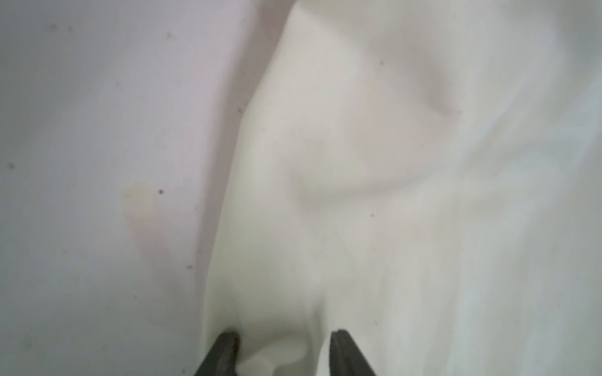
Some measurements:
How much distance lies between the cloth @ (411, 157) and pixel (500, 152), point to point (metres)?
around 0.035 m
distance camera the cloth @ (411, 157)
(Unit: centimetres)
around 9.7 cm
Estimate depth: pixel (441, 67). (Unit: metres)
around 0.093 m
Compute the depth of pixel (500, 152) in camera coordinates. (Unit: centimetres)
around 10.6 cm
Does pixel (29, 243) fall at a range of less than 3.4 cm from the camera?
no
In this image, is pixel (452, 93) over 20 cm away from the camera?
no
